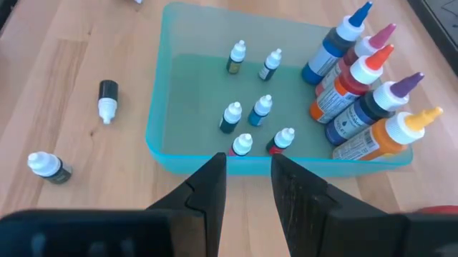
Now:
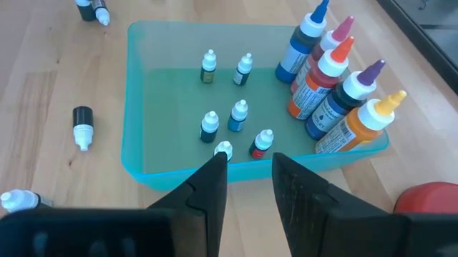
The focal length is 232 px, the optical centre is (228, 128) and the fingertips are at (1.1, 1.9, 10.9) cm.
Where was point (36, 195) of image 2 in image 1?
[59, 161]
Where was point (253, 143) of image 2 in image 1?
[272, 139]
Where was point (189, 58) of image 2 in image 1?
[218, 46]
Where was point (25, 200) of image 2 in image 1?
[50, 163]
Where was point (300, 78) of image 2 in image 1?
[328, 81]
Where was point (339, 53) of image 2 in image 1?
[375, 60]
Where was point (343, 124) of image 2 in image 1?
[367, 133]
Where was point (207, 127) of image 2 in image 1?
[230, 117]
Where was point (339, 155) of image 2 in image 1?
[356, 163]
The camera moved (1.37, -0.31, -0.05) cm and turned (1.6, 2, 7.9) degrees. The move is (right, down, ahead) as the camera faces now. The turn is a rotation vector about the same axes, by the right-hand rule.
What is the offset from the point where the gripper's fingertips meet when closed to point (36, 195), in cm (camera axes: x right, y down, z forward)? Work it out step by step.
In image 1: (59, 161)
Lens distortion: small
Corrected for the turn = (59, 161) rotated by (-1.6, -2, -7.9) degrees = (52, 193)
Parallax in x = 52 − 36 = 16 px
Pixels from centre = 52 − 228 = -176 px
Depth = (focal length × move right − pixels from centre × move ahead) / parallax = (232 × 1.37 − (-176) × (-0.05)) / 16 = (317.84 − 8.8) / 16 = 309.04 / 16 = 19.3 cm
Right of the camera ≈ -16.1 cm
Down from the camera ≈ 5.7 cm
Offset = (right, down, depth) − fingertips = (-16.1, 5.7, 19.3) − (1.1, 1.9, 10.9) = (-17.2, 3.8, 8.4) cm
Is that point where the fingertips would close? no
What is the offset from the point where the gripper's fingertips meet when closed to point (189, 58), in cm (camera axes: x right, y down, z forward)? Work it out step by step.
In image 1: (218, 46)
Lens distortion: small
Corrected for the turn = (218, 46) rotated by (-1.6, -2, -7.9) degrees = (199, 56)
Parallax in x = 199 − 189 = 10 px
Pixels from centre = 199 − 228 = -29 px
Depth = (focal length × move right − pixels from centre × move ahead) / parallax = (232 × 1.37 − (-29) × (-0.05)) / 10 = (317.84 − 1.45) / 10 = 316.39 / 10 = 31.6 cm
Right of the camera = (x − centre x) × depth / focal length = (189 − 228) × 31.6 / 232 = -5.3 cm
Down from the camera = (y − centre y) × depth / focal length = (58 − 128) × 31.6 / 232 = -9.5 cm
Offset = (right, down, depth) − fingertips = (-5.3, -9.5, 31.6) − (1.1, 1.9, 10.9) = (-6.4, -11.4, 20.7) cm
Is that point where the fingertips would close? no
